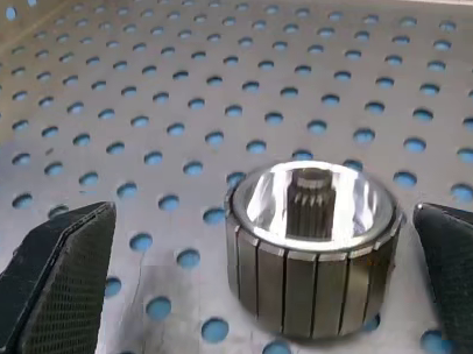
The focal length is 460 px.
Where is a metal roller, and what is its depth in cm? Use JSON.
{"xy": [313, 248], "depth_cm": 8.6}
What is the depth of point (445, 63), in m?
0.162
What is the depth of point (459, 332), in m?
0.086
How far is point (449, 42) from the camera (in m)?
0.171
